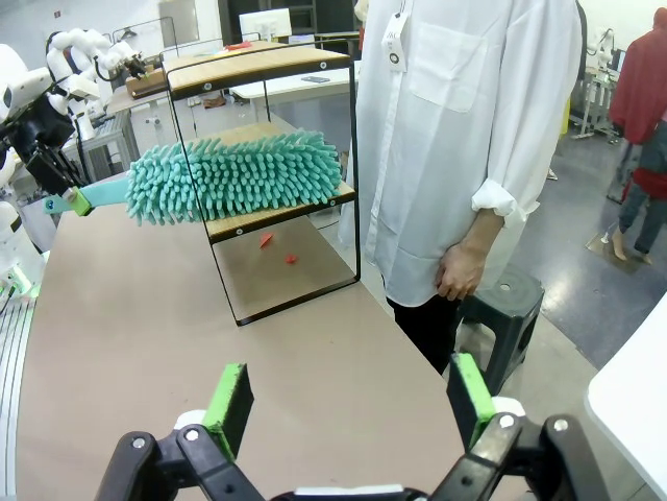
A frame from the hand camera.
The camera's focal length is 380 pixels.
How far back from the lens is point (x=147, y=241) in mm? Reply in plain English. It's 732 millimeters away.
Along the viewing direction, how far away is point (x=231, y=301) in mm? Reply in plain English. Depth: 582 millimeters.
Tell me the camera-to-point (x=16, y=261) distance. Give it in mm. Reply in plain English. 774 millimeters, roughly.
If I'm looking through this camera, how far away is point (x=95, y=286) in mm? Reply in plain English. 625 millimeters, roughly.
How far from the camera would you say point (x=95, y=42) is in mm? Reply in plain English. Point (x=95, y=42) sits about 1794 millimeters away.
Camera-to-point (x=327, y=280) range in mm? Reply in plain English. 609 millimeters or so.
